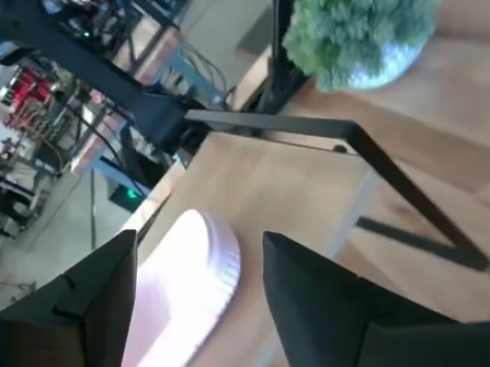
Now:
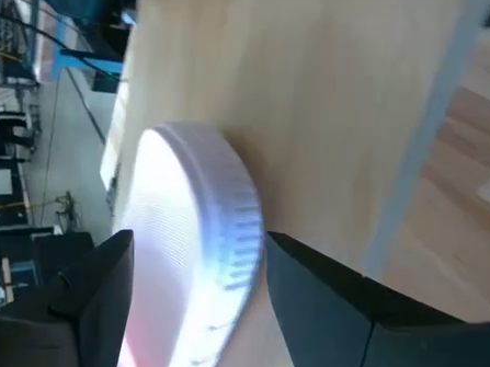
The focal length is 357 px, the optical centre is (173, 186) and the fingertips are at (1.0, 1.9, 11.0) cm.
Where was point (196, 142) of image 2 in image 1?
[219, 226]
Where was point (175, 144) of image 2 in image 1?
[205, 220]
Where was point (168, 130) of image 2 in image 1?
[205, 215]
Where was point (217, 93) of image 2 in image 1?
[236, 207]
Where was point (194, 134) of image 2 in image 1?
[219, 222]
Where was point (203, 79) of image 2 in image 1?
[229, 198]
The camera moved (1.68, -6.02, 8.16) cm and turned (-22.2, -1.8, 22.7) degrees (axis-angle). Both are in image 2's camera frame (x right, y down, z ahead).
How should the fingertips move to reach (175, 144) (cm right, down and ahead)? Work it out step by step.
In image 1: (205, 220)
Lens distortion: small
With the camera's turn undone = (205, 220) rotated by (22.2, 1.8, -22.7) degrees = (201, 64)
Disparity in y = 64 − 144 = -80 px
Pixels from centre = 64 − 186 = -122 px
Depth = (focal length × move down − pixels from centre × move ahead) / disparity = (357 × (-6.02) − (-122) × 8.16) / (-80) = (-2149.14 − (-995.52)) / (-80) = -1153.62 / (-80) = 14.4 cm
Right of the camera = (x − centre x) × depth / focal length = (175 − 173) × 14.4 / 357 = 0.1 cm
Down from the camera = (y − centre y) × depth / focal length = (144 − 186) × 14.4 / 357 = -1.7 cm
Offset = (right, down, depth) − fingertips = (0.1, -1.7, 14.4) − (1.0, 1.9, 11.0) = (-0.9, -3.6, 3.4) cm
Between the fingers? no
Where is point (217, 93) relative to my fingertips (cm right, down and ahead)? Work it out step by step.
In image 1: (236, 207)
Lens distortion: small
With the camera's turn undone = (236, 207) rotated by (22.2, 1.8, -22.7) degrees = (227, 36)
Disparity in y = 36 − 93 = -57 px
Pixels from centre = 36 − 186 = -150 px
Depth = (focal length × move down − pixels from centre × move ahead) / disparity = (357 × (-6.02) − (-150) × 8.16) / (-57) = (-2149.14 − (-1224)) / (-57) = -925.14 / (-57) = 16.2 cm
Right of the camera = (x − centre x) × depth / focal length = (217 − 173) × 16.2 / 357 = 2.0 cm
Down from the camera = (y − centre y) × depth / focal length = (93 − 186) × 16.2 / 357 = -4.2 cm
Offset = (right, down, depth) − fingertips = (2.0, -4.2, 16.2) − (1.0, 1.9, 11.0) = (1.0, -6.1, 5.2) cm
Between the fingers? no
